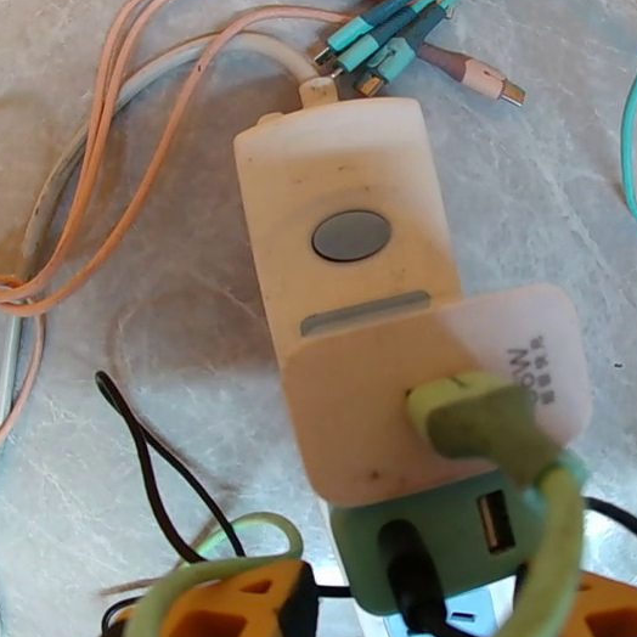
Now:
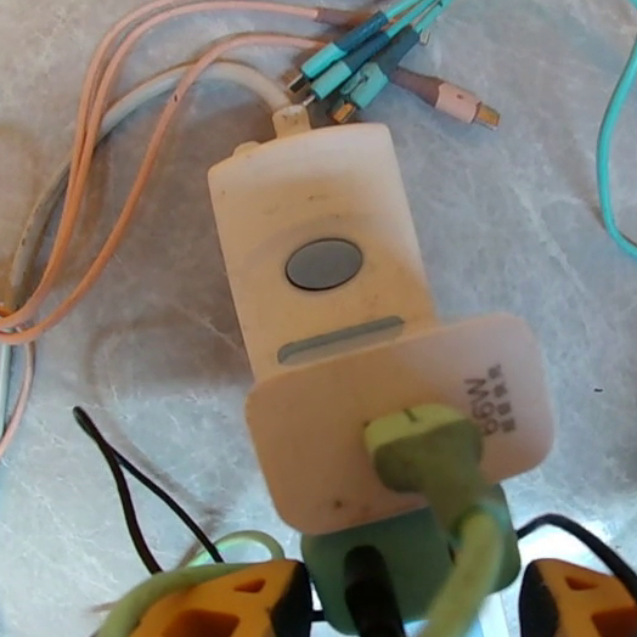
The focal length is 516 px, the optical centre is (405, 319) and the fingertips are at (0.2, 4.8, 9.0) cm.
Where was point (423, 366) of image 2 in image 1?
[466, 334]
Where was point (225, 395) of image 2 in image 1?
[243, 366]
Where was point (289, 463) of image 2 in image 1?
[326, 431]
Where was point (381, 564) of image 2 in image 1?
[418, 539]
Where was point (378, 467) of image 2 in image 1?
[430, 432]
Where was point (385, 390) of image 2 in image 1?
[427, 358]
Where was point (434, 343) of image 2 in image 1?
[477, 311]
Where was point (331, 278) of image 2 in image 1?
[358, 250]
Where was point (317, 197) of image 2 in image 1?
[347, 168]
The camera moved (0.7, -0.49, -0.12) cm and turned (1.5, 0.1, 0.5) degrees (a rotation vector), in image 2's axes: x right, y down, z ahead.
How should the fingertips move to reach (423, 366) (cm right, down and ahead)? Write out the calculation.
Same point in image 1: (466, 334)
Lens distortion: small
With the camera's turn undone = (466, 334) rotated by (-1.5, -0.1, -0.5) degrees = (465, 347)
Disparity in x = 465 - 423 = 42 px
Pixels from centre = 465 - 405 = 60 px
Depth = (focal length · move right - pixels from centre · move ahead) / disparity = (516 · 0.7 - 60 · (-0.12)) / 42 = (361.2 - (-7.2)) / 42 = 368.4 / 42 = 8.8 cm
Right of the camera = (x - centre x) · depth / focal length = (423 - 405) · 8.8 / 516 = 0.3 cm
Down from the camera = (y - centre y) · depth / focal length = (366 - 319) · 8.8 / 516 = 0.8 cm
Offset = (right, down, depth) - fingertips = (0.3, 0.8, 8.8) - (0.2, 4.8, 9.0) = (0.1, -4.0, -0.2) cm
Between the fingers? no
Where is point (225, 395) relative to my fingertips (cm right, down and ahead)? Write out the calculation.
Same point in image 1: (243, 366)
Lens distortion: too large to triangulate
Depth by eye ≈ 15.4 cm
Right of the camera ≈ -5.7 cm
Down from the camera ≈ 2.4 cm
Offset = (right, down, depth) - fingertips = (-5.7, 2.4, 15.4) - (0.2, 4.8, 9.0) = (-5.9, -2.4, 6.4) cm
Between the fingers? no
